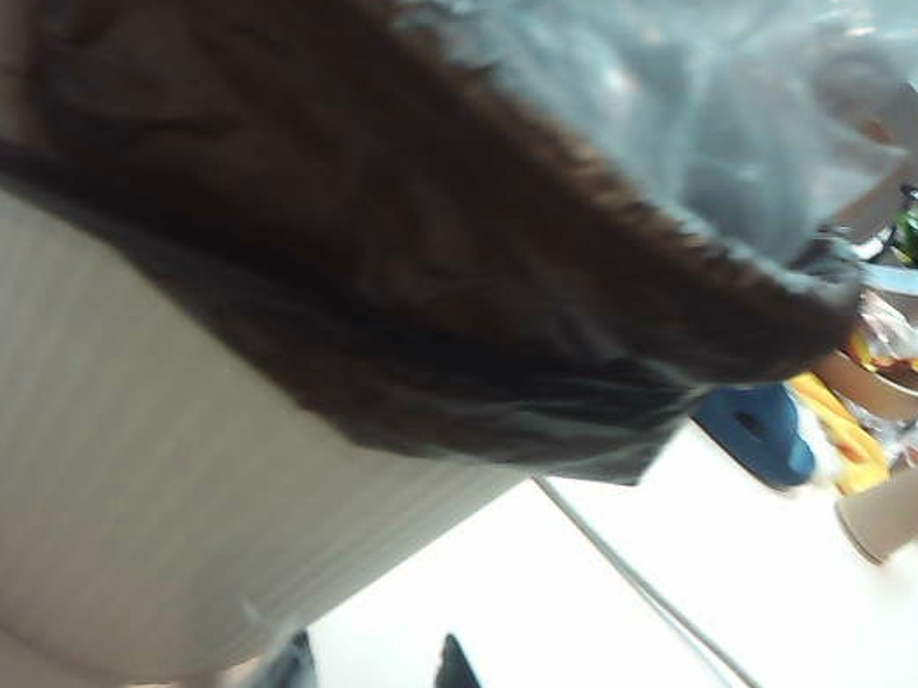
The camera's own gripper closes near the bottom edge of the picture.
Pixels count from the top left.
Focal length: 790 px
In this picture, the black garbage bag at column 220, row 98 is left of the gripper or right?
left

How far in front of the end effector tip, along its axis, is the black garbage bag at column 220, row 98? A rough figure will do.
0.07 m

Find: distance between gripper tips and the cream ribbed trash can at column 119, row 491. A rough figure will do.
0.14 m

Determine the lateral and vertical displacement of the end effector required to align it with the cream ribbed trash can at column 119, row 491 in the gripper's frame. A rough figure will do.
0.08 m to the left, 0.06 m down

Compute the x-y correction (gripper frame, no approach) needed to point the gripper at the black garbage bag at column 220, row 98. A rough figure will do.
0.03 m to the left, 0.05 m up

